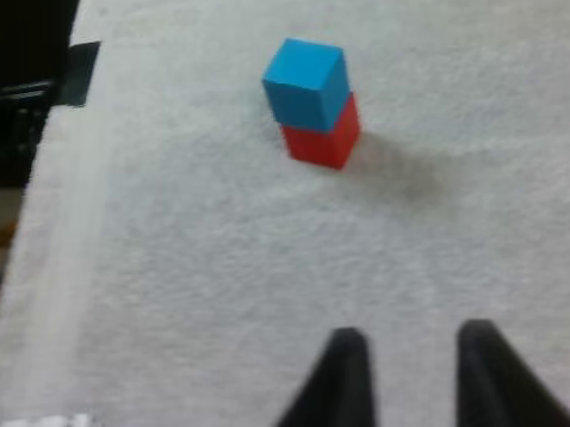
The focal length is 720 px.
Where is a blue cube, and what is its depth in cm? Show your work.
Position in the image: (307, 87)
Opposite edges: (263, 77), (348, 93)
Apparent size = sqrt((348 - 263)**2 + (93 - 77)**2) = 86 px
Actual size ~ 5.6 cm
Depth = focal length * actual size / apparent size = 720 * 5.6 / 86 = 46.9 cm
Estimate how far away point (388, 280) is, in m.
0.430
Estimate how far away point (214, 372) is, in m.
0.401
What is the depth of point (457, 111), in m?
0.513
